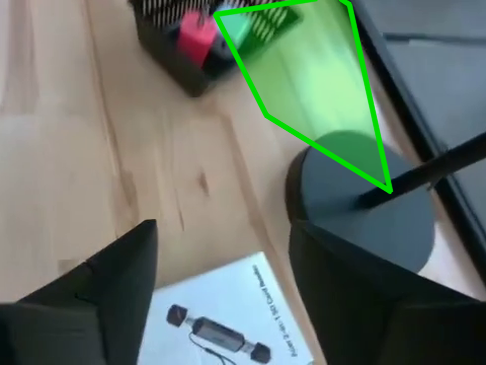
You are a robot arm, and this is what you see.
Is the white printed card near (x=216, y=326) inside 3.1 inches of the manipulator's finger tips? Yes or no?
no
